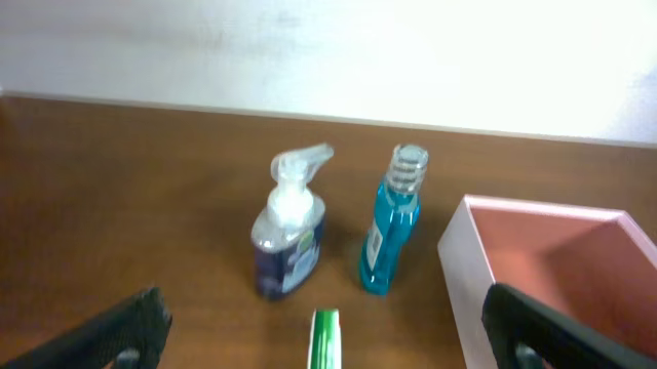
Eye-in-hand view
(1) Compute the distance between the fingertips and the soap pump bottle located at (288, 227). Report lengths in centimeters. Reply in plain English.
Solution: Estimated at 20.0 cm.
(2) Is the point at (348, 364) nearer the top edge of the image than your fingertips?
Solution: No.
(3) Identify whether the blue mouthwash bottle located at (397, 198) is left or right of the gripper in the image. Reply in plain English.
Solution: Should be right.
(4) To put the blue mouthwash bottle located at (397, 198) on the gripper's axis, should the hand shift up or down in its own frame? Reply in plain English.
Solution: The gripper should go down.
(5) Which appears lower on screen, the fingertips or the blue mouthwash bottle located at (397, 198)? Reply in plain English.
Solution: The fingertips are lower in the 2D image.
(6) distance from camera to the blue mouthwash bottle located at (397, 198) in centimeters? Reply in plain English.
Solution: 29.1 cm.
